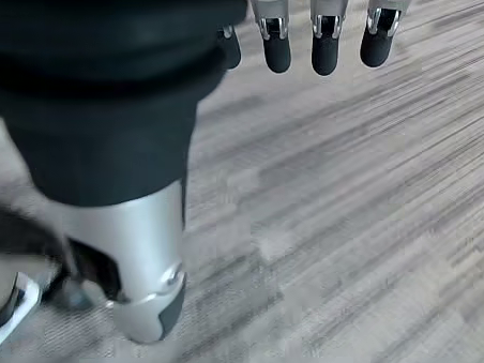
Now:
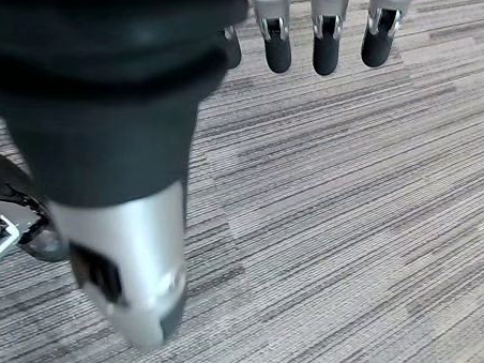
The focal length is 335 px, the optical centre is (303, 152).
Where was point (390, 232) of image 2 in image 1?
[430, 235]
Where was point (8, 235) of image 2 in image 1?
[27, 298]
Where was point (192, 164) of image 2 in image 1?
[213, 191]
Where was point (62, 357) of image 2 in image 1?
out of view
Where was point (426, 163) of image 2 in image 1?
[454, 156]
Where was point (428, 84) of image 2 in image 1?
[441, 74]
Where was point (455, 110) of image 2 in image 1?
[473, 97]
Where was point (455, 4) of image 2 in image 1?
out of view
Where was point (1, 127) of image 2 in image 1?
[10, 180]
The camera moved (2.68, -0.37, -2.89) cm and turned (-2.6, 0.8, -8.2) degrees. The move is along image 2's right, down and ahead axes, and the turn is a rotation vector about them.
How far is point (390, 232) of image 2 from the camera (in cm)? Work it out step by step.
In image 1: (430, 235)
Lens distortion: small
With the camera's turn undone = (430, 235) rotated by (2.6, -0.8, 8.2) degrees = (411, 235)
Disparity in x = 411 − 390 = 21 px
Pixels from centre = 411 − 303 = 108 px
Depth = (focal length × move right − pixels from centre × move ahead) ÷ disparity = (335 × 2.68 − 108 × (-2.89)) ÷ 21 = (897.8 − (-312.12)) ÷ 21 = 1209.92 ÷ 21 = 57.6 cm
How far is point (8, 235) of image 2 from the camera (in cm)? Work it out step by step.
In image 1: (27, 298)
Lens distortion: small
With the camera's turn undone = (27, 298) rotated by (2.6, -0.8, 8.2) degrees = (7, 241)
Disparity in y = 241 − 235 = 6 px, too small to triangulate
Depth by eye ≈ 34.6 cm
